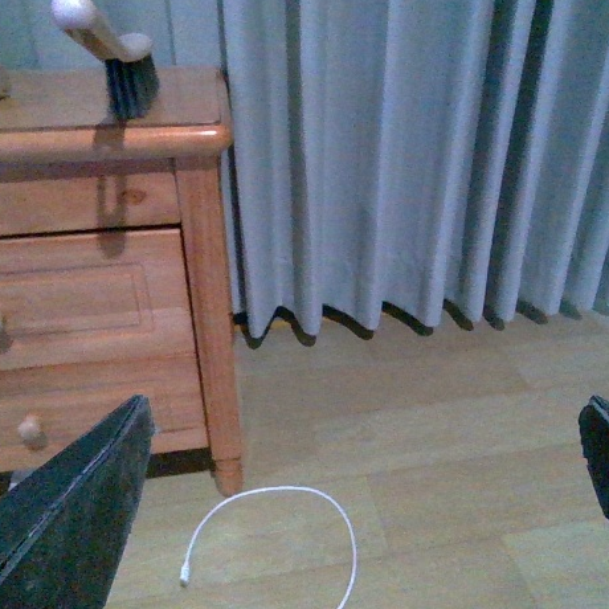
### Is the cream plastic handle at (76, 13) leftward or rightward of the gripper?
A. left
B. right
A

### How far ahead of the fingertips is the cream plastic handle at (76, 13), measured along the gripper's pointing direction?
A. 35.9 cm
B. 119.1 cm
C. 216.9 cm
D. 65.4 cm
A

